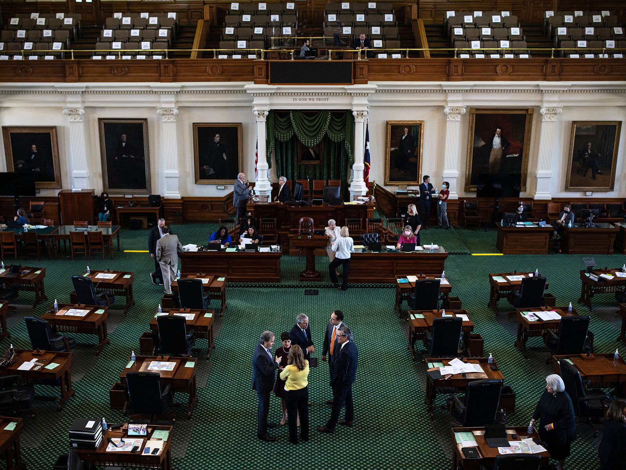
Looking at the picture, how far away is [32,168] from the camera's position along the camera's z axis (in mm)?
18177

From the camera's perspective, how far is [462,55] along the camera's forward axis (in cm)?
1858

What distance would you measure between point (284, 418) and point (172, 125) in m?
11.5

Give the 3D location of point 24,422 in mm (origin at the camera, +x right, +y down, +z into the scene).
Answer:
(-3960, 2564, 8465)

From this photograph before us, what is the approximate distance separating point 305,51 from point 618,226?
931cm

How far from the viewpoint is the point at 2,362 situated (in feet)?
28.6

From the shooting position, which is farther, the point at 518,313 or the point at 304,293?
the point at 304,293

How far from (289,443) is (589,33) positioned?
16.7m

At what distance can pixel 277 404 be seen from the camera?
354 inches

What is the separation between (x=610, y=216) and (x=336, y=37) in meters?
9.23

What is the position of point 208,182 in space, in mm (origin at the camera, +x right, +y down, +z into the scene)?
(-3111, -1552, 18369)

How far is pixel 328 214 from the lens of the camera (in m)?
15.7

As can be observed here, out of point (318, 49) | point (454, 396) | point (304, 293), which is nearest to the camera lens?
point (454, 396)

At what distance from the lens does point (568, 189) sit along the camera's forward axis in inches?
714

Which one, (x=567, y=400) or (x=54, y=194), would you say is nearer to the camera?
(x=567, y=400)

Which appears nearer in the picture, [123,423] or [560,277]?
[123,423]

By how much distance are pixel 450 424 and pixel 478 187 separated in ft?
34.4

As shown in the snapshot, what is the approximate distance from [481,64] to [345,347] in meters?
11.9

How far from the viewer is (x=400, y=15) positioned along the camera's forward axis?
2080cm

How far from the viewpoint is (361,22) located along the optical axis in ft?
64.1

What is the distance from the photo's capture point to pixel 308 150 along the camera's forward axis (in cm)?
1792

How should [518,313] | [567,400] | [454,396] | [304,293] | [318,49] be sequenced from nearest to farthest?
[567,400], [454,396], [518,313], [304,293], [318,49]

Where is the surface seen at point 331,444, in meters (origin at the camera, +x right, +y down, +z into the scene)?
(0.24, 2.74, 8.09)
